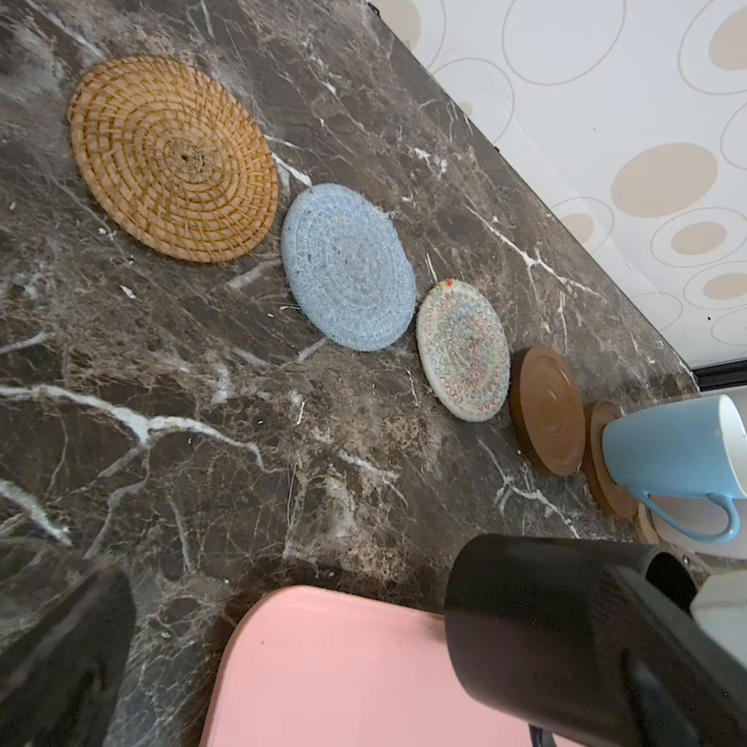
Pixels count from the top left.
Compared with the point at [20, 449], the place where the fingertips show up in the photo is lower.
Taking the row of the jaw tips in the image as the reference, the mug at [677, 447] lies above it.
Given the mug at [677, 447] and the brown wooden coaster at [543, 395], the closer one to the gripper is the brown wooden coaster.
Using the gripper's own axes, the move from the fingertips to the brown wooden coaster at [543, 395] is 0.165 m right, 0.147 m down and 0.286 m forward.
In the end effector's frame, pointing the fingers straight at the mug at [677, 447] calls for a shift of 0.278 m right and 0.179 m down.
